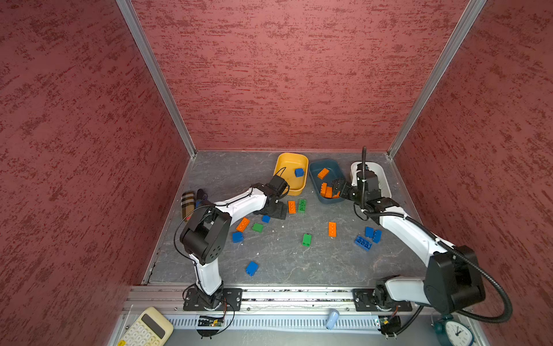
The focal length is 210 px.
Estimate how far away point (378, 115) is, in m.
1.080
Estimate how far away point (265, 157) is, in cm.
121.8
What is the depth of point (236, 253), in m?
0.867
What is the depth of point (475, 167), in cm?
73.8
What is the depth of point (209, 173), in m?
1.136
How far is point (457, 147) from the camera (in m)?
0.811
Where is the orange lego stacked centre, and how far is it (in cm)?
(324, 185), 104.8 cm
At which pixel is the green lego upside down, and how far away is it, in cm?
(302, 202), 100.3 cm
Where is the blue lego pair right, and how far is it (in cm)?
(376, 235), 89.7 cm
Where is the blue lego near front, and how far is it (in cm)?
(252, 267), 83.3 cm
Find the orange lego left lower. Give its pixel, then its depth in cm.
(243, 224), 93.9 cm
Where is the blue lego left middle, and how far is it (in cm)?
(237, 237), 88.9 cm
